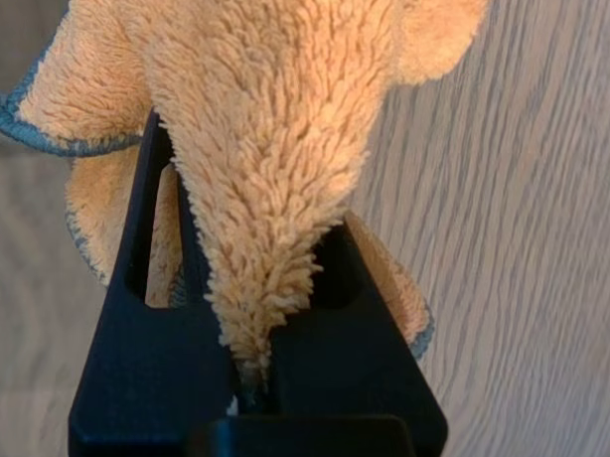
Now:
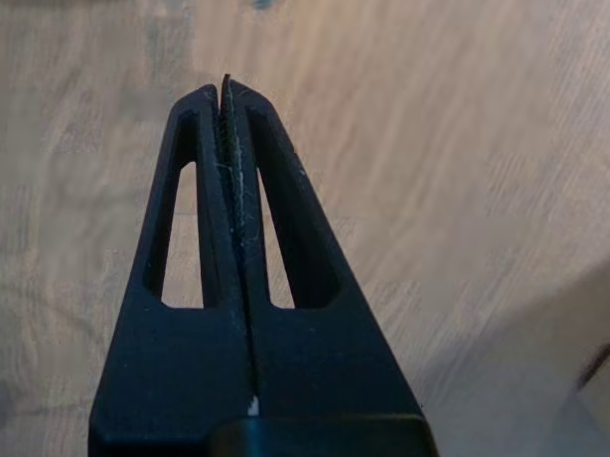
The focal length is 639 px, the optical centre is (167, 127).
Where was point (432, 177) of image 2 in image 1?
[479, 355]
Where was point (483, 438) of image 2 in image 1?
out of view
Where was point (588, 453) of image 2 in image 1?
out of view
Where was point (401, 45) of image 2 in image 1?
[406, 244]
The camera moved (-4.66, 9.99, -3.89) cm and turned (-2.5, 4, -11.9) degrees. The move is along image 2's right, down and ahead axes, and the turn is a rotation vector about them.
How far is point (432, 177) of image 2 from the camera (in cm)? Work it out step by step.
Same point in image 1: (479, 355)
Lens distortion: small
With the camera's turn undone = (479, 355) rotated by (2.5, -4, 11.9) degrees = (373, 370)
Parallax in y = 370 - 177 = 193 px
Pixels from centre = 370 - 127 = 243 px
Depth = (focal length · move down - pixels from centre · move ahead) / parallax = (639 · 9.99 - 243 · (-3.89)) / 193 = (6383.61 - (-945.27)) / 193 = 7328.88 / 193 = 38.0 cm
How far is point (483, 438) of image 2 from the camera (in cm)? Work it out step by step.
Same point in image 1: out of view, so can't triangulate
Depth ≈ 53.3 cm
